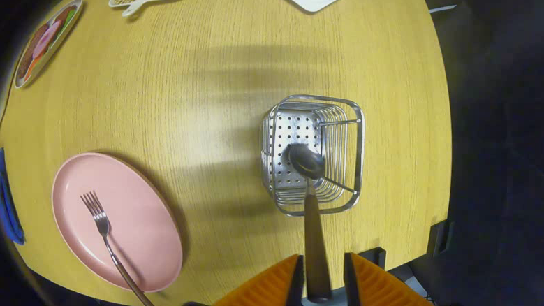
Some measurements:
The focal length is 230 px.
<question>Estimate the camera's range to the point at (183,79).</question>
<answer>I'd estimate 25.3 centimeters.</answer>
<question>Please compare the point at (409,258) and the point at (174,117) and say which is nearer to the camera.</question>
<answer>The nearer one is the point at (174,117).</answer>
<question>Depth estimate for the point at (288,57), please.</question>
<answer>Roughly 27.4 centimeters.</answer>
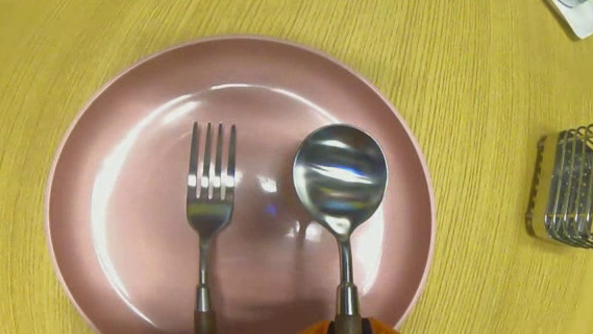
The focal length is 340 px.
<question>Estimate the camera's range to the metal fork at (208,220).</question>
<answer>I'd estimate 17.6 centimeters.</answer>
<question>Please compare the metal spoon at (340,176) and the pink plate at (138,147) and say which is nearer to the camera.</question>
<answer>The nearer one is the metal spoon.</answer>
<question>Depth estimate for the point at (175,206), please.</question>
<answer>Roughly 17.9 centimeters.</answer>
